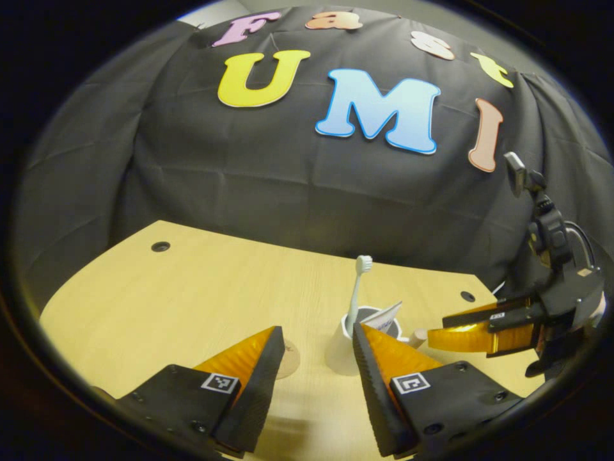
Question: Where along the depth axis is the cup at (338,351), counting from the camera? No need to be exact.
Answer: 0.24 m.

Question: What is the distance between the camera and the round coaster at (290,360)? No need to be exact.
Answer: 0.27 m.

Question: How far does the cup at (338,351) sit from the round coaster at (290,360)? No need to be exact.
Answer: 0.09 m.

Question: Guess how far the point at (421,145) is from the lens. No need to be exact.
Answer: 0.57 m.

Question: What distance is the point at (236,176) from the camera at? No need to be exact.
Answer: 0.71 m.

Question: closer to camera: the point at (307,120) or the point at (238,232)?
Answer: The point at (307,120).

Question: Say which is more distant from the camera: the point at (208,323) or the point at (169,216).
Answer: The point at (169,216).

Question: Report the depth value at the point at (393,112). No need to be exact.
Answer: 0.55 m.

